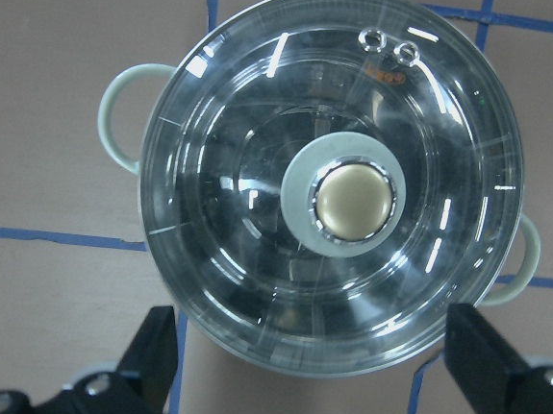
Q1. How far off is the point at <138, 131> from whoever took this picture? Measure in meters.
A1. 0.400m

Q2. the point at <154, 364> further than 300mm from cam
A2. no

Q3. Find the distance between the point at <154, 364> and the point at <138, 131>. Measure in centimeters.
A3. 31.4cm

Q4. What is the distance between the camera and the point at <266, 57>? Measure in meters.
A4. 0.288m

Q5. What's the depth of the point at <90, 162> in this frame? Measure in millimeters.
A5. 402mm

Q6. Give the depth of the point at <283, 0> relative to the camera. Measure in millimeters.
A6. 263mm

